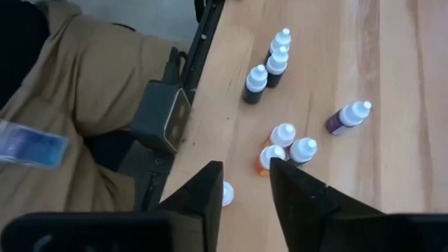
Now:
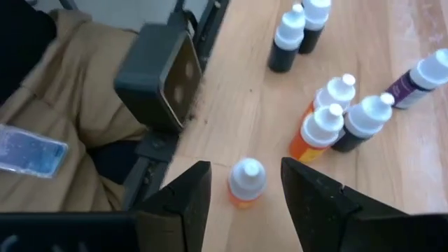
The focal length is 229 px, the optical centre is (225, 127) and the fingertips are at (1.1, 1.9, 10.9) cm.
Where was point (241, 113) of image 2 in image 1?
[220, 138]
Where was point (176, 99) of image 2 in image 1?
[173, 135]
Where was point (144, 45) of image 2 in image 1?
[150, 101]
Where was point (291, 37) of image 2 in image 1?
[257, 85]
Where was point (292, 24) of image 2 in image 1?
[258, 78]
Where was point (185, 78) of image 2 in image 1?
[179, 119]
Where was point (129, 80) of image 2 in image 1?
[142, 128]
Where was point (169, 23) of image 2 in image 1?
[165, 76]
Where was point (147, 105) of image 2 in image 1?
[153, 142]
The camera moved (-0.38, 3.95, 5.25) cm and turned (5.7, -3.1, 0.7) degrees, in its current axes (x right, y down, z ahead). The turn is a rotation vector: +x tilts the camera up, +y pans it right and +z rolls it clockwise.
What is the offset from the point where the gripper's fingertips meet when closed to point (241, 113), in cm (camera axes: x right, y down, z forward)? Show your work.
Same point in image 1: (220, 138)
Lens distortion: small
With the camera's turn undone = (220, 138) rotated by (-5.7, 3.1, -0.7) degrees = (233, 161)
Shift in y = 161 − 113 = 48 px
Pixels from centre = 161 − 127 = 34 px
Depth = (focal length × move down − pixels from centre × move ahead) ÷ shift = (229 × 3.95 − 34 × 5.25) ÷ 48 = (904.55 − 178.5) ÷ 48 = 726.05 ÷ 48 = 15.1 cm
Right of the camera = (x − centre x) × depth ÷ focal length = (241 − 225) × 15.1 ÷ 229 = 1.1 cm
Down from the camera = (y − centre y) × depth ÷ focal length = (113 − 127) × 15.1 ÷ 229 = -0.9 cm
Offset = (right, down, depth) − fingertips = (1.1, -0.9, 15.1) − (1.1, 1.9, 10.9) = (0.0, -2.8, 4.2) cm
Would closing now pinch that exact spot? no
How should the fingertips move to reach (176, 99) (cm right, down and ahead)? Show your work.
Same point in image 1: (173, 135)
Lens distortion: small
With the camera's turn undone = (173, 135) rotated by (-5.7, 3.1, -0.7) degrees = (186, 158)
Shift in y = 158 − 99 = 59 px
Pixels from centre = 158 − 127 = 31 px
Depth = (focal length × move down − pixels from centre × move ahead) ÷ shift = (229 × 3.95 − 31 × 5.25) ÷ 59 = (904.55 − 162.75) ÷ 59 = 741.8 ÷ 59 = 12.6 cm
Right of the camera = (x − centre x) × depth ÷ focal length = (176 − 225) × 12.6 ÷ 229 = -2.7 cm
Down from the camera = (y − centre y) × depth ÷ focal length = (99 − 127) × 12.6 ÷ 229 = -1.5 cm
Offset = (right, down, depth) − fingertips = (-2.7, -1.5, 12.6) − (1.1, 1.9, 10.9) = (-3.8, -3.4, 1.7) cm
Would closing now pinch that exact spot? no
